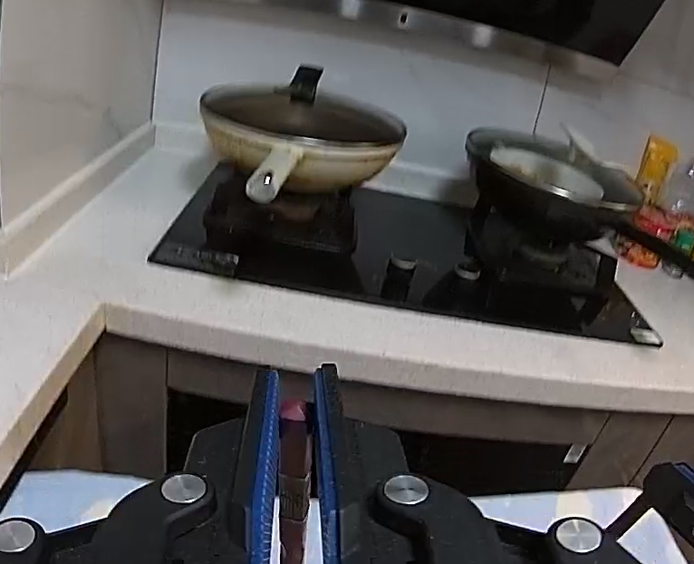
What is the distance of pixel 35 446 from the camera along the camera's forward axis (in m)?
0.453

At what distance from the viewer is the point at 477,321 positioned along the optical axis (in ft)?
2.387

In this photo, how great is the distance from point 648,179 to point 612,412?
63.9 centimetres

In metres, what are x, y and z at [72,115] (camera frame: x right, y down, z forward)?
(-0.386, -0.231, 0.693)

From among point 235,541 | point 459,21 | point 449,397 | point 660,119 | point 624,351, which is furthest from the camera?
point 660,119

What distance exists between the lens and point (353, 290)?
2.402 feet

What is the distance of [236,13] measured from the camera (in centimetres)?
97.7

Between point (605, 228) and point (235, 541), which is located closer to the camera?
point (235, 541)

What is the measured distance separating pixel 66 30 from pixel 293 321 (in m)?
0.480

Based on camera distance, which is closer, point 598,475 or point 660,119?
point 598,475

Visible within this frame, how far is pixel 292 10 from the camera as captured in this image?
3.204 ft

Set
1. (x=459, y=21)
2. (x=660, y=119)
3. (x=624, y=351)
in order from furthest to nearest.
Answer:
1. (x=660, y=119)
2. (x=459, y=21)
3. (x=624, y=351)

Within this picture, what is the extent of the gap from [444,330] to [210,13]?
0.752 m

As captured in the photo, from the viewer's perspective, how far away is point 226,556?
70mm

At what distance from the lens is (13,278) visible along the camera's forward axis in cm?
58.1

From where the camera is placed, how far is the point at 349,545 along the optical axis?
0.074 metres

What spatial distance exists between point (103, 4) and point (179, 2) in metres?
0.299

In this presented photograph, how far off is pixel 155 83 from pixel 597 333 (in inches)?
37.00

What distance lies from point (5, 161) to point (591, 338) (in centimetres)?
79.8

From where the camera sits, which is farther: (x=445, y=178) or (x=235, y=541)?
(x=445, y=178)

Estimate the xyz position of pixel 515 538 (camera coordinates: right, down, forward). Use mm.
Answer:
(27, 40, 77)

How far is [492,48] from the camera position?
3.166ft

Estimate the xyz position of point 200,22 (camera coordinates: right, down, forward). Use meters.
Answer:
(-0.282, -0.509, 0.984)
